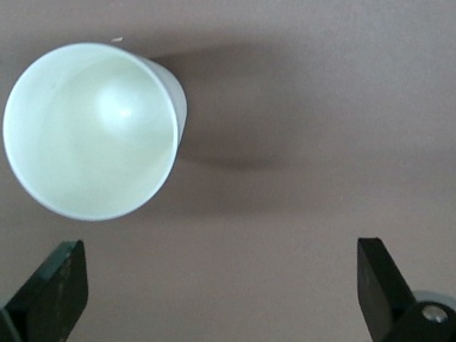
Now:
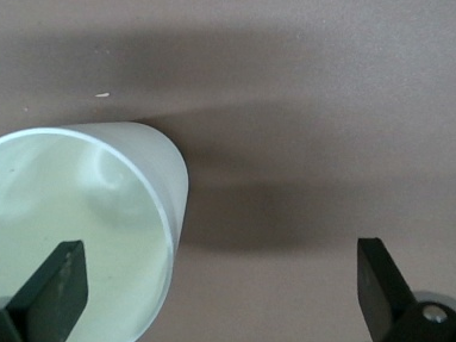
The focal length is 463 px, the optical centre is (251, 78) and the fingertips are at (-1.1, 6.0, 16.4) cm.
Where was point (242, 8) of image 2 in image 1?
out of view
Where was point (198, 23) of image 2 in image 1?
out of view
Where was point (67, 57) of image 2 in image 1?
[88, 8]
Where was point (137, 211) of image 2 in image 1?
[145, 131]
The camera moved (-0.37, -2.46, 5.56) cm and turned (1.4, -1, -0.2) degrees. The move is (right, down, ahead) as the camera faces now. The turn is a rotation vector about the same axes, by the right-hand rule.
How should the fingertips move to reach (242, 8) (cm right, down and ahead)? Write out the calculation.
Same point in image 1: out of view, so can't triangulate
Depth by eye ≈ 21.4 cm
Right of the camera = (x − centre x) × depth ÷ focal length = (242 − 251) × 21.4 ÷ 463 = -0.4 cm
Down from the camera = (y − centre y) × depth ÷ focal length = (8 − 78) × 21.4 ÷ 463 = -3.2 cm
Offset = (right, down, depth) − fingertips = (-0.4, -3.2, 21.4) − (-1.1, 6.0, 16.4) = (0.7, -9.2, 5.0) cm
Between the fingers? no
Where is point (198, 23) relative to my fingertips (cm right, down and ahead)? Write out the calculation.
Same point in image 1: out of view, so can't triangulate
Depth by eye ≈ 21.5 cm
Right of the camera = (x − centre x) × depth ÷ focal length = (198 − 251) × 21.5 ÷ 463 = -2.5 cm
Down from the camera = (y − centre y) × depth ÷ focal length = (23 − 78) × 21.5 ÷ 463 = -2.6 cm
Offset = (right, down, depth) − fingertips = (-2.5, -2.6, 21.5) − (-1.1, 6.0, 16.4) = (-1.4, -8.6, 5.1) cm
Between the fingers? no
